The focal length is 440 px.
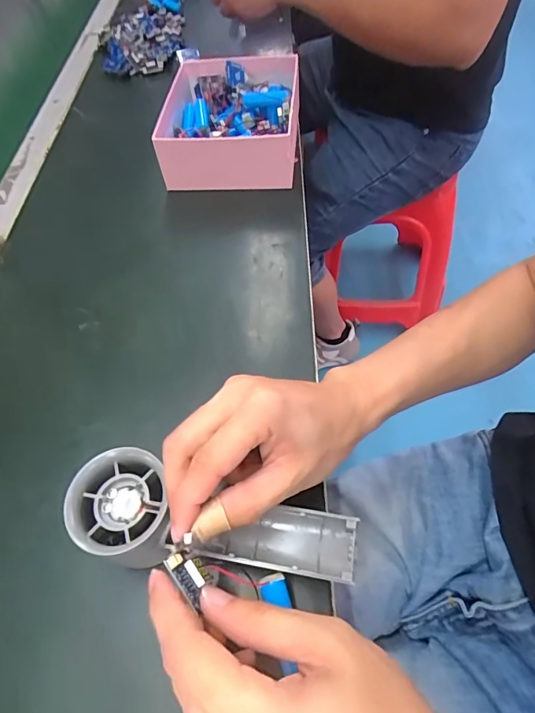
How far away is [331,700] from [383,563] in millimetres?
245

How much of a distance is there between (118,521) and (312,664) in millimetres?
126

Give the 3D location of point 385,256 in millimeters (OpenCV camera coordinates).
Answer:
(363, -305, 1356)

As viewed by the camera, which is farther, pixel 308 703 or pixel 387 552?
pixel 387 552

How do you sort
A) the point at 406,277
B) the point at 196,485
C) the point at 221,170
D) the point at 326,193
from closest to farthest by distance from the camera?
the point at 196,485 < the point at 221,170 < the point at 326,193 < the point at 406,277

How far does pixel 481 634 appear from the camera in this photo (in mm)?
375

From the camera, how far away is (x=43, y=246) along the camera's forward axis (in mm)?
420

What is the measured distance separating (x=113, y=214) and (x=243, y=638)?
15.72 inches

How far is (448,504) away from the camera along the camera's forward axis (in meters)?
0.403

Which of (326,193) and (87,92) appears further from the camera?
(326,193)

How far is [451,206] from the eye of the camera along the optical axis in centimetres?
93.7

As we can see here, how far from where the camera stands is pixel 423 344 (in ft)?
1.049

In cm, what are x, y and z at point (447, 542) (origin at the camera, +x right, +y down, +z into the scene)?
(15.6, 16.2, 38.5)

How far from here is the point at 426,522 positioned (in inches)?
15.49

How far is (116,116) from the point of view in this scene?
612 millimetres

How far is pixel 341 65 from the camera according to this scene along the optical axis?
0.763 metres

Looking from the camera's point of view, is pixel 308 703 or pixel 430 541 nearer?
pixel 308 703

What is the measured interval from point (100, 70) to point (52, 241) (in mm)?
344

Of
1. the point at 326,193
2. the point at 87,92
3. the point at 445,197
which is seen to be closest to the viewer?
the point at 87,92

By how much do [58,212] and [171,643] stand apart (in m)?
0.398

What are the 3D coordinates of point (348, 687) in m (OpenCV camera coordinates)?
(0.030, 0.124, 0.166)

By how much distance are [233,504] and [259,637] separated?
0.192 feet

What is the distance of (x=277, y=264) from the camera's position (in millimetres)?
402
